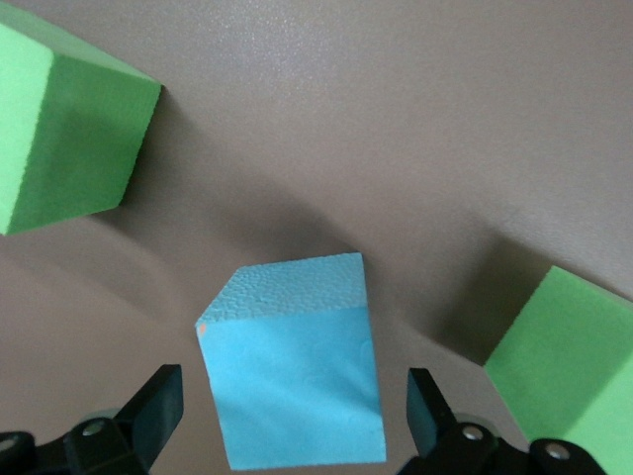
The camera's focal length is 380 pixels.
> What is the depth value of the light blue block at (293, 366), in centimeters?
12.9 cm, roughly.
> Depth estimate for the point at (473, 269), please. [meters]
I'd estimate 0.179 m.
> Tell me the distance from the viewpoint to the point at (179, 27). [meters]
About 0.159 m from the camera.
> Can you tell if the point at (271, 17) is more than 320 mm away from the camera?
no
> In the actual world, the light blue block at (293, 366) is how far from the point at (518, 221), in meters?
Around 0.119 m.
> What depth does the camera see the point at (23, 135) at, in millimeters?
It's roughly 113 mm from the lens.
